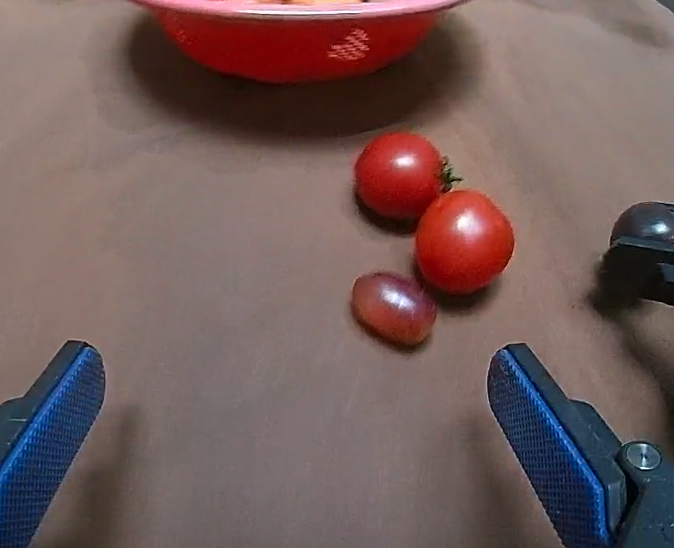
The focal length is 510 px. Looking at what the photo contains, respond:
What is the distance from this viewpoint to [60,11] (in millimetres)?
296

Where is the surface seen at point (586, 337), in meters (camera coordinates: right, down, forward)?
(0.098, 0.027, 0.181)

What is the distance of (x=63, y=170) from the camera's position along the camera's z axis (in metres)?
0.211

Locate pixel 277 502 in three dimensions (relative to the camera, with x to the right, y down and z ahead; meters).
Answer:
(-0.017, 0.071, 0.144)

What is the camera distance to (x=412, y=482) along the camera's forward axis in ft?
0.491

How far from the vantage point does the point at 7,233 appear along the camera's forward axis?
0.188m

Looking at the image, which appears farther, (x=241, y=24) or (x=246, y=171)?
(x=246, y=171)

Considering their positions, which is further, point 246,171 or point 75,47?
point 75,47

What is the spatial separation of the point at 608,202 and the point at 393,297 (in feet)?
0.439

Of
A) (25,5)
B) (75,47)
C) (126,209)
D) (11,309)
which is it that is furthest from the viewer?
(25,5)

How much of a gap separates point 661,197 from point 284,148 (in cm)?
20.0

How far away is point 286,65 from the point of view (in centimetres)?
22.0

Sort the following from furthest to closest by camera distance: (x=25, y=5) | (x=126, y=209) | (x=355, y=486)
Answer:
(x=25, y=5)
(x=126, y=209)
(x=355, y=486)

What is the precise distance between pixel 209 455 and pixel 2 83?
0.259m

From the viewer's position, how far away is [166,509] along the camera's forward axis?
0.138 metres

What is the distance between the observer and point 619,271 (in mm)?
172

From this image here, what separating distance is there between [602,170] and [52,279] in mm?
265

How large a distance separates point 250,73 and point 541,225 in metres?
0.156

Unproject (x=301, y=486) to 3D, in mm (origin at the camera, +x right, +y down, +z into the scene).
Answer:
(-10, 66, 147)

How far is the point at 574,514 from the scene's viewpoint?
77mm

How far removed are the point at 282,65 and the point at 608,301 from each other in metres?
0.180

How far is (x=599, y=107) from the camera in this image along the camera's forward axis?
26.9 cm

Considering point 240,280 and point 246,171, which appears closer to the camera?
point 240,280
